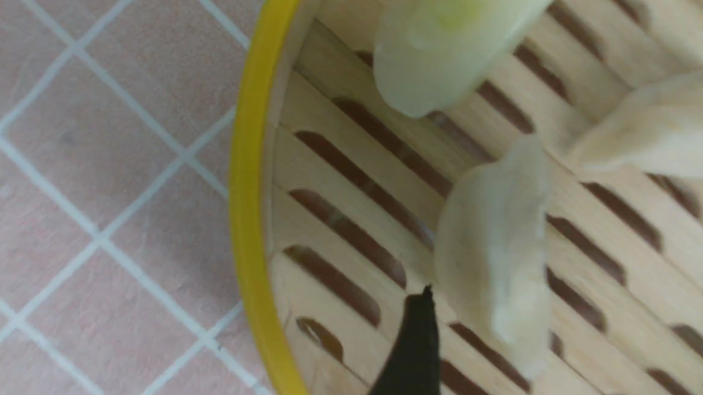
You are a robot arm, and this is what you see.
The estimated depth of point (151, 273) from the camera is 17.4 cm.
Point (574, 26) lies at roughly 16.2 cm from the camera.
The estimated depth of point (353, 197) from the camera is 16.6 cm.
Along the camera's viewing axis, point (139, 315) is 17.5 cm out.
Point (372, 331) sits 16.7 cm from the camera.
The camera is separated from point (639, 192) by 16.8 cm.
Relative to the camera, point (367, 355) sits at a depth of 16.7 cm.
